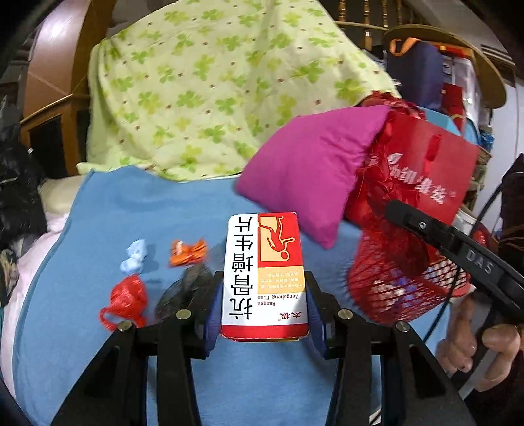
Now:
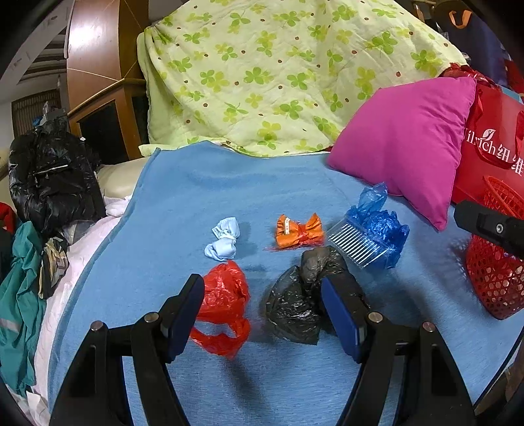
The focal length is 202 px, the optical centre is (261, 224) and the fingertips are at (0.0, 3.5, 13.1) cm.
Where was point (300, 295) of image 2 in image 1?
[181, 301]
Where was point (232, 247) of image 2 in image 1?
[138, 264]
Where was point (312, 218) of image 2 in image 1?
[198, 242]
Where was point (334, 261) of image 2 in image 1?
[202, 276]
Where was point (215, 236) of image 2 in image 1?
[128, 255]
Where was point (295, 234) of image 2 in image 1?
[185, 255]
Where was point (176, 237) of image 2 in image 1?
[101, 254]
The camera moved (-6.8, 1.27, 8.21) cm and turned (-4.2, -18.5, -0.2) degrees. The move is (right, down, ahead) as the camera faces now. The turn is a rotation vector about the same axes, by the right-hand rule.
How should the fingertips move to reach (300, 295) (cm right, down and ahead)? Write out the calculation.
Same point in image 1: (181, 301)
Lens distortion: too large to triangulate
Depth: about 19.3 cm
Right of the camera: about 4.0 cm
Down from the camera: about 7.1 cm
From the fingertips = (right, down, depth) - fingertips = (4.0, 7.1, 19.3) - (0.0, 3.5, 13.1) = (4.0, 3.6, 6.2) cm
Is that point where the fingertips would close? no
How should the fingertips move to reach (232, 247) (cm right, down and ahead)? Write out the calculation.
Same point in image 1: (138, 264)
Lens distortion: too large to triangulate
Depth: about 26.9 cm
Right of the camera = (x - centre x) * depth / focal length = (232 - 261) * 26.9 / 202 = -3.9 cm
Down from the camera = (y - centre y) * depth / focal length = (247 - 224) * 26.9 / 202 = 3.1 cm
From the fingertips = (right, down, depth) - fingertips = (-3.9, 3.1, 26.9) - (0.0, 3.5, 13.1) = (-3.9, -0.4, 13.8) cm
Is that point where the fingertips would close? no
